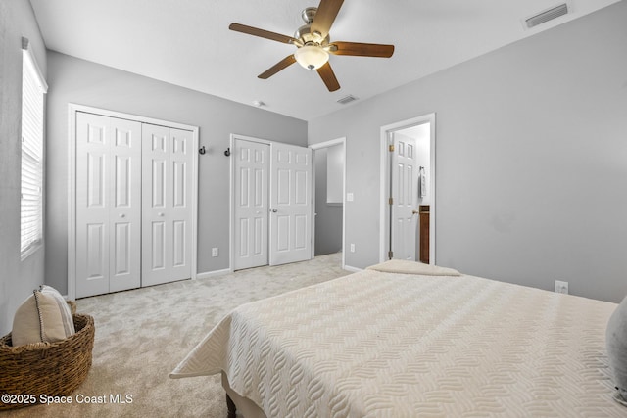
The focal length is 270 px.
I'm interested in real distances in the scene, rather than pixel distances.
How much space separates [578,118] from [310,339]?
2764 mm

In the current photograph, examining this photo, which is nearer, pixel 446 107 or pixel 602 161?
pixel 602 161

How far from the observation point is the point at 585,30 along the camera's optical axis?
2.12 meters

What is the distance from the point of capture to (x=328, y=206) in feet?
18.6

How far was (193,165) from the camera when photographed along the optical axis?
3539 millimetres

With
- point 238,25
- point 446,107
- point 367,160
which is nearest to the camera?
point 238,25

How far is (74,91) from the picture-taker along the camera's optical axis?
9.18 ft

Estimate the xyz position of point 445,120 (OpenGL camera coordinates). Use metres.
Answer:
(1.47, 0.99, -2.97)

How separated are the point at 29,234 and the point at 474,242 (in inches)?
161

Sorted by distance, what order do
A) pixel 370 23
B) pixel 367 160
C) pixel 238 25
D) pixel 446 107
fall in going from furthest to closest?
pixel 367 160 → pixel 446 107 → pixel 370 23 → pixel 238 25

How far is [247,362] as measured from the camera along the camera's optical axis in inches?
40.8

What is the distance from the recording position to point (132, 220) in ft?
10.3

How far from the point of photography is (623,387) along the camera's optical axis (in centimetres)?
67

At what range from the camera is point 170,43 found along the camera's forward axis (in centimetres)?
251

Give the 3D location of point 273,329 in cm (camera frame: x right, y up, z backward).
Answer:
(-15, -46, -102)

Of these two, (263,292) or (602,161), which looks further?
(263,292)

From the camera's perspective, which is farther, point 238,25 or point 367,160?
point 367,160

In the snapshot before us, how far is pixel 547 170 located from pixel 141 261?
4318 mm

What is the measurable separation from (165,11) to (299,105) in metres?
2.16

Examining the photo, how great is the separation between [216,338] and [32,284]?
2.12 metres

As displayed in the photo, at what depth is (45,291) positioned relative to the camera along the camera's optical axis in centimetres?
158

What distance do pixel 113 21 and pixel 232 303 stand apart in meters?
2.74

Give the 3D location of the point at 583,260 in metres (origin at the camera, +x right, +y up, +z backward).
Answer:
(2.18, -0.42, -2.14)
